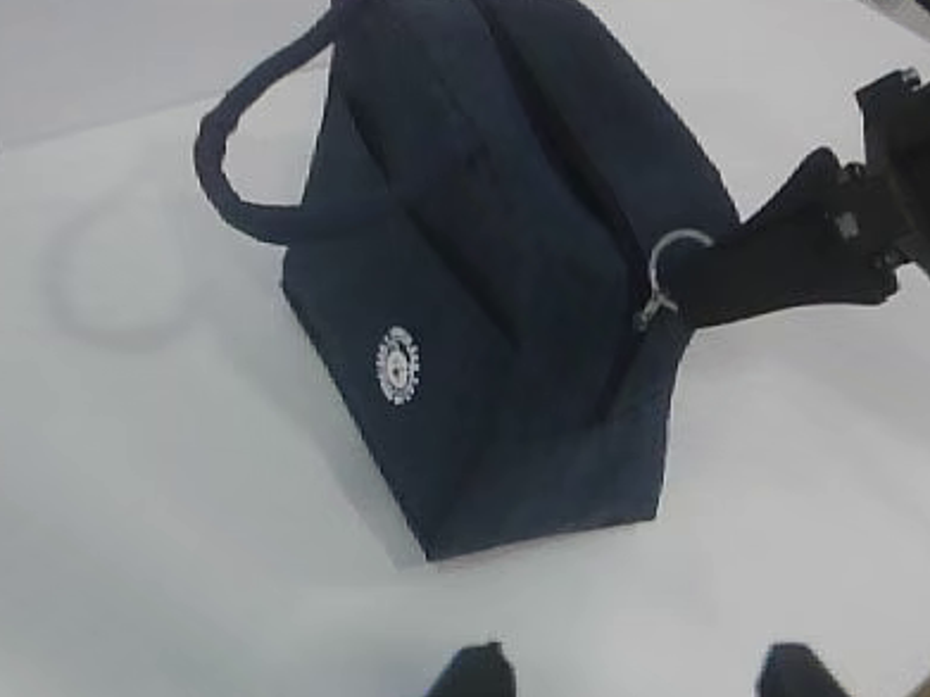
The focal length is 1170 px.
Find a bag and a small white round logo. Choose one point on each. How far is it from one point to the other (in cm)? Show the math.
Bag: at (505, 179), depth ~ 43.5 cm
Small white round logo: at (400, 350), depth ~ 51.6 cm
Offset in the image plane ~ 8.0 cm
Depth offset = 51.6 - 43.5 = 8.1 cm
Straight-line distance = sqrt(offset in the image plane**2 + depth offset**2) = sqrt(8.0**2 + 8.1**2) = 11.4 cm
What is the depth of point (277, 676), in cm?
47.9
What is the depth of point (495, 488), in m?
0.495
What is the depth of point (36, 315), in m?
0.588
